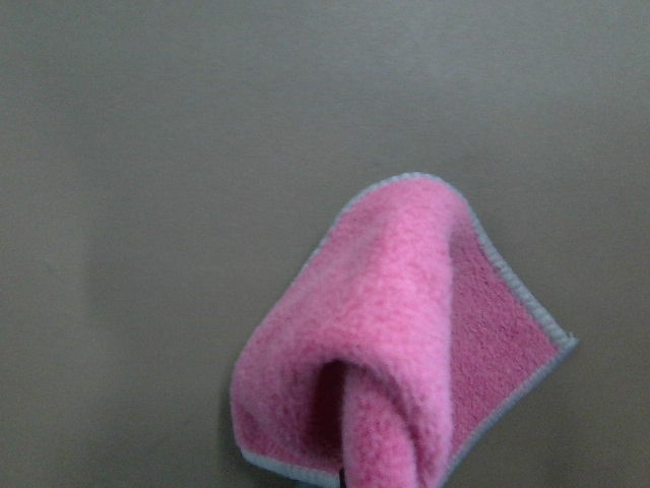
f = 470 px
How far off is pixel (425, 372) from whoever took this picture?
Options: 3.2 cm | 13.2 cm | 6.5 cm | 1.6 cm
13.2 cm
Tell me how far into the scene pixel (4, 403) sits, measured from the camera.
Options: 18.9 cm | 4.5 cm | 9.2 cm
18.9 cm
From where this photo was taken, how far away is pixel (118, 71)?
Options: 66.5 cm | 17.8 cm | 34.4 cm | 9.2 cm
17.8 cm
How far away does pixel (195, 433) sit from the point where this was shot?
Options: 19.3 cm | 32.6 cm | 11.5 cm
19.3 cm
Estimate how far from the lens pixel (615, 390) is.
Options: 68.3 cm | 36.9 cm | 126.6 cm | 19.9 cm
19.9 cm
Pixel (564, 358): less than 43 cm from camera?
Options: Yes | No
Yes
